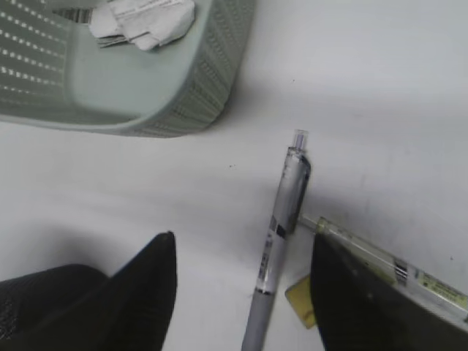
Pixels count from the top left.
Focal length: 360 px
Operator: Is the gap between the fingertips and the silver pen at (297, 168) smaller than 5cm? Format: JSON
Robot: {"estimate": false}
